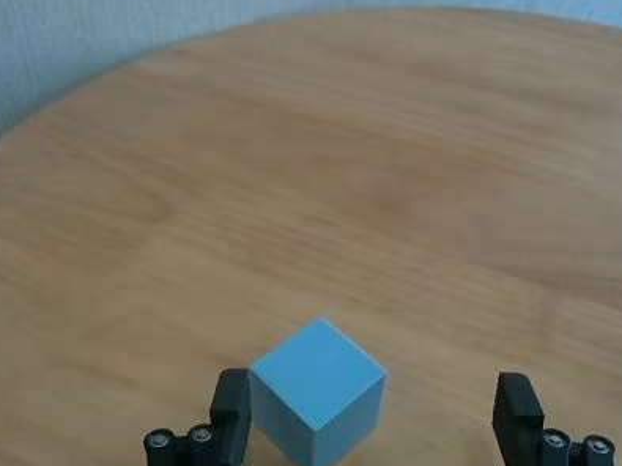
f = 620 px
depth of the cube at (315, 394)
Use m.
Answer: 0.18
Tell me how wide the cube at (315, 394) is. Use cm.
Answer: 4
